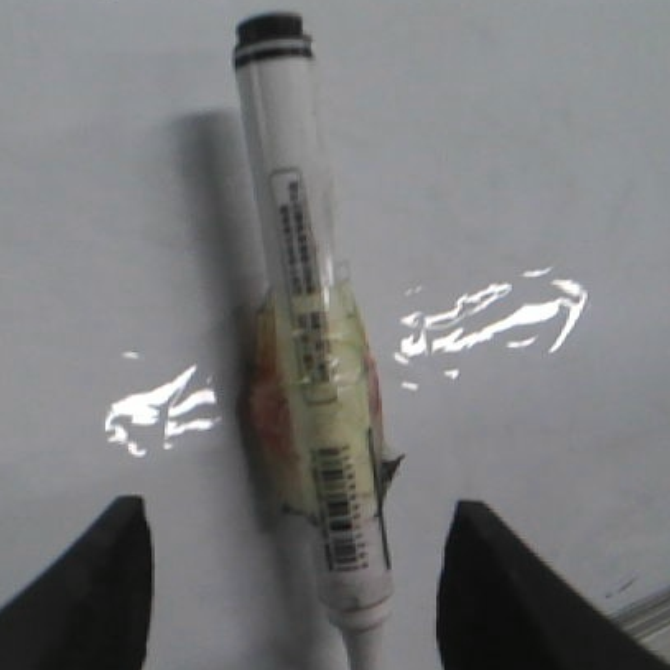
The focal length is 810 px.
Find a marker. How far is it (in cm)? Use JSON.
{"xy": [315, 392], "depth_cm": 15.4}
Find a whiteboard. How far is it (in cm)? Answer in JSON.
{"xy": [583, 157], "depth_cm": 22.0}
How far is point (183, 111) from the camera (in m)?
0.171
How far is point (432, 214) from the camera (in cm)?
19.8
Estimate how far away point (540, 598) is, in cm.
8.7
